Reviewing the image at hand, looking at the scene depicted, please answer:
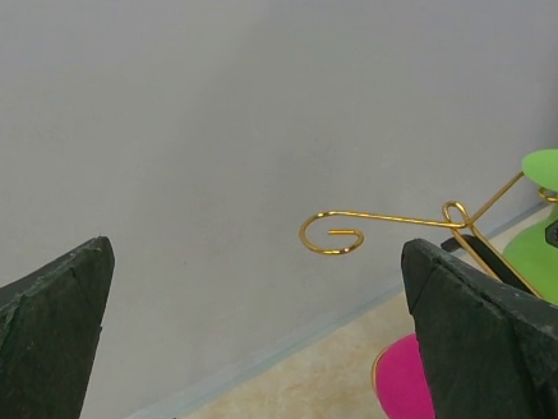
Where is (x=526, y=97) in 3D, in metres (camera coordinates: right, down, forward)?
(0.348, -0.158, 0.709)

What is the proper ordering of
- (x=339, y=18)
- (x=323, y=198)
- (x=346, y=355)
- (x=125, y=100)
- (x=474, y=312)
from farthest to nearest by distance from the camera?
1. (x=346, y=355)
2. (x=323, y=198)
3. (x=339, y=18)
4. (x=125, y=100)
5. (x=474, y=312)

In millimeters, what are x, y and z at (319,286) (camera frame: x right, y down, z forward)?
(54, 102, 673)

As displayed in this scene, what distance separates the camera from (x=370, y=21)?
509mm

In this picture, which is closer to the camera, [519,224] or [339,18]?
[339,18]

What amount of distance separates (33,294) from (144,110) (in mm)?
356

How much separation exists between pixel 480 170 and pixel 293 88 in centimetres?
36.7

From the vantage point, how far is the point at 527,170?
44.6 centimetres

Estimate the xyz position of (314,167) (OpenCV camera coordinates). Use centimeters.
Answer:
(4.0, -4.8, 56.9)

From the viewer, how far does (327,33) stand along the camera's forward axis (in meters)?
0.49

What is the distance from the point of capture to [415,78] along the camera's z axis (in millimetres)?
581

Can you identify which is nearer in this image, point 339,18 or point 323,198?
point 339,18

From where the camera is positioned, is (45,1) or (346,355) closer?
(45,1)

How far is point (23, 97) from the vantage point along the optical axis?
37.6cm

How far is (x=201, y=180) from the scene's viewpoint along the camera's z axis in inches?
19.63

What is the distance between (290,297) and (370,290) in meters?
0.14

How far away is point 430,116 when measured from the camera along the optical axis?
2.058 ft

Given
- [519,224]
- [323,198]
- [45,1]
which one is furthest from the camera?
[519,224]

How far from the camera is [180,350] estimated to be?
600 mm

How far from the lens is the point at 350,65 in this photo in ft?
1.72

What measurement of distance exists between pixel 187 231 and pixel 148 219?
47mm

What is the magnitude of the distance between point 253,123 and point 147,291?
0.21m

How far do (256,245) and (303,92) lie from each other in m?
0.18
